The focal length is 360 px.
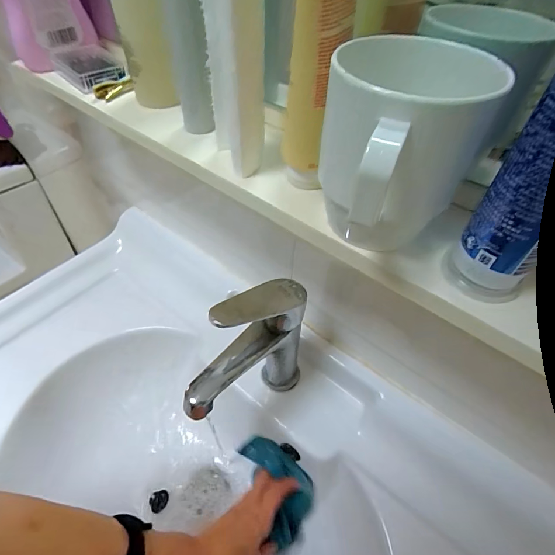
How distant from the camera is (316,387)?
50.3 cm

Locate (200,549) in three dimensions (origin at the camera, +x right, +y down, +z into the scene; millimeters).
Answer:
(-79, 278, 364)

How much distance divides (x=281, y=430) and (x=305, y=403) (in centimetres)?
5.1

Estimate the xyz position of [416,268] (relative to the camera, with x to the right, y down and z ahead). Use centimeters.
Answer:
(8.6, -0.6, 21.9)

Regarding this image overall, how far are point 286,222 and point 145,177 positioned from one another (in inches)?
19.89

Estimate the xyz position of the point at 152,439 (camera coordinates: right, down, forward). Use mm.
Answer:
(-197, 256, 562)

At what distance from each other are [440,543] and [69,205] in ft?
4.03

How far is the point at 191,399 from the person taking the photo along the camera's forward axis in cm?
34.7

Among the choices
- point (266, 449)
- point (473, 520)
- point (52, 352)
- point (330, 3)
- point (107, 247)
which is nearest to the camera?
point (330, 3)

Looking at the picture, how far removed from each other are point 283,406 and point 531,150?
44.7 centimetres

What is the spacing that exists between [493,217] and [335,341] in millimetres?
332

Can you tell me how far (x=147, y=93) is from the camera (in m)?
0.34

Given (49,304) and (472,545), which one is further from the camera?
(49,304)

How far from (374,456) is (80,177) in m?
1.14

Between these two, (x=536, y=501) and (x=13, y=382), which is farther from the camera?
(x=13, y=382)

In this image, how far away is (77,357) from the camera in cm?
55.6

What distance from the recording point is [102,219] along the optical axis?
4.029ft

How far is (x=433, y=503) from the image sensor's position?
41.7 cm

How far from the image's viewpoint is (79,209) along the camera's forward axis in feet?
3.76

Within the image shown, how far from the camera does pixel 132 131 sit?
0.33 meters

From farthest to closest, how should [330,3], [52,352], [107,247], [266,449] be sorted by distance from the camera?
[107,247] > [52,352] > [266,449] > [330,3]

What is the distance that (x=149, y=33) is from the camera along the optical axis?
0.941ft

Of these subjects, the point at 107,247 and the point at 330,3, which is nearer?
the point at 330,3
